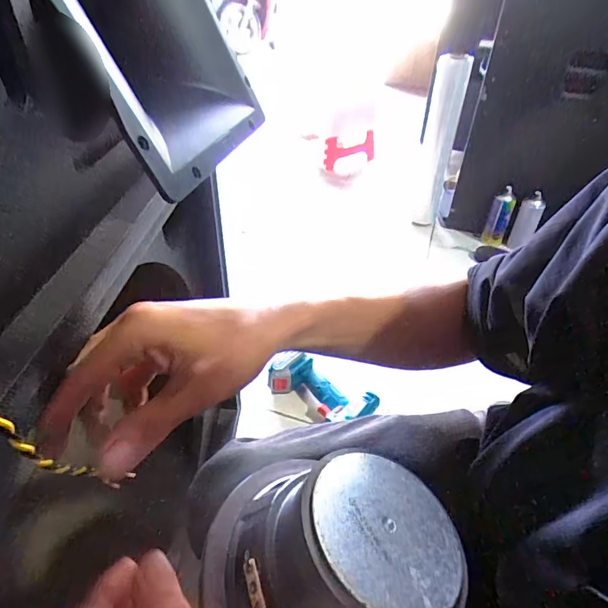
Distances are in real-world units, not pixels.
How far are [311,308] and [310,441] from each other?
136 millimetres

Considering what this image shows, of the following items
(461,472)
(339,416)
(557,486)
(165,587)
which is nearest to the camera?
(165,587)

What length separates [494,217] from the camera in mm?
1224

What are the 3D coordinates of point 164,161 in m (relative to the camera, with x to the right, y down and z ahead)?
(-0.088, -0.090, 0.260)

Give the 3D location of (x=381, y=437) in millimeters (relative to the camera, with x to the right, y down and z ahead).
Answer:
(67, 114, 353)

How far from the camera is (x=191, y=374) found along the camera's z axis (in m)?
0.213

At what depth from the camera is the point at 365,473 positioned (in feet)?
0.801

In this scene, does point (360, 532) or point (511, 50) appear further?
point (511, 50)

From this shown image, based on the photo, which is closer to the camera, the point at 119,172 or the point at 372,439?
the point at 119,172

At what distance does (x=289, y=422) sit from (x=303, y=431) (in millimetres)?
435

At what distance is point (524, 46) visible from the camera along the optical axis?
3.480ft

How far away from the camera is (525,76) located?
1119mm

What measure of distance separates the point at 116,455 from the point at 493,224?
1.257 metres

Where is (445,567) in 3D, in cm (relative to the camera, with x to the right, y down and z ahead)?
(7.4, 13.8, 21.7)

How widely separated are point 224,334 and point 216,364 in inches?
0.67

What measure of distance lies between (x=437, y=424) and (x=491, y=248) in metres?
1.014

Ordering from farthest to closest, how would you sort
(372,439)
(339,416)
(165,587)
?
(339,416)
(372,439)
(165,587)

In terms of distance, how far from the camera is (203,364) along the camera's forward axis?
0.216 meters

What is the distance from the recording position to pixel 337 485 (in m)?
0.231

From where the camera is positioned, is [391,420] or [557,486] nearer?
[557,486]

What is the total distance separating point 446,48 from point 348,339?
1.051m

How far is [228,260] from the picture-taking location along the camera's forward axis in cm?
200.7

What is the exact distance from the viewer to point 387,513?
22.8 centimetres
